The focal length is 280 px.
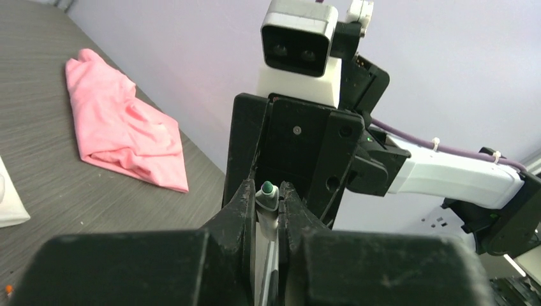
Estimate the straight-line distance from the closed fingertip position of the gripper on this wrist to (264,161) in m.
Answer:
0.043

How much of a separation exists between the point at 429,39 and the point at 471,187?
40.7 cm

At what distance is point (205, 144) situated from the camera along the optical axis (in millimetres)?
696

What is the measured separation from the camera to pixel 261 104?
0.562 feet

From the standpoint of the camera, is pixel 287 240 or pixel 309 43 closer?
pixel 287 240

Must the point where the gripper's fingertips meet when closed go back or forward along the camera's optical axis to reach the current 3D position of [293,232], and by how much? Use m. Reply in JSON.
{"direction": "back", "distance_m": 0.069}

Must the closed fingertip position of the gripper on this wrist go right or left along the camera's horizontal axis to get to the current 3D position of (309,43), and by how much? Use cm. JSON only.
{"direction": "right", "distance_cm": 2.5}

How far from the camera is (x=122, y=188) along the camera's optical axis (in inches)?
16.08

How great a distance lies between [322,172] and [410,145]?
0.639ft

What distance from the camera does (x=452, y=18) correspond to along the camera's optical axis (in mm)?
579

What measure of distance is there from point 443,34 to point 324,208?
0.616 metres

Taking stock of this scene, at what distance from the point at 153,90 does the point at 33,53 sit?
24.4 cm

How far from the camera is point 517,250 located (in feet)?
1.217

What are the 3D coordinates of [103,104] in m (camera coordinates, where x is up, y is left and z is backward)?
(0.082, 0.271, -0.444)

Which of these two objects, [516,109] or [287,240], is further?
[516,109]

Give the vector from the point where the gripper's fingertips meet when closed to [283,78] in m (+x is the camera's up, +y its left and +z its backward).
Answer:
(0.068, -0.011, -0.032)

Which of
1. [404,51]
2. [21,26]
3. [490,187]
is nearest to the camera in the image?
[490,187]

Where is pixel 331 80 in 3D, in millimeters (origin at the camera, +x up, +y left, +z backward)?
(47, -39, -174)

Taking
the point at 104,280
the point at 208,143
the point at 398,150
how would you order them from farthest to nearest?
the point at 208,143 > the point at 398,150 > the point at 104,280

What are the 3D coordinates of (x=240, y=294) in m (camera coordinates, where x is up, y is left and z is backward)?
(-0.037, 0.008, -0.073)

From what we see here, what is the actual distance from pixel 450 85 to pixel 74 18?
0.876 meters

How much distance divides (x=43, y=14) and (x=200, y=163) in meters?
0.425

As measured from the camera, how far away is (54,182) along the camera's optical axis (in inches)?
13.07

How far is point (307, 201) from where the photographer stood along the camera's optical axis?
17.0 cm

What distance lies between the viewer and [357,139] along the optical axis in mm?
165

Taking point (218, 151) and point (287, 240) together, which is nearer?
point (287, 240)

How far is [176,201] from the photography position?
0.483 m
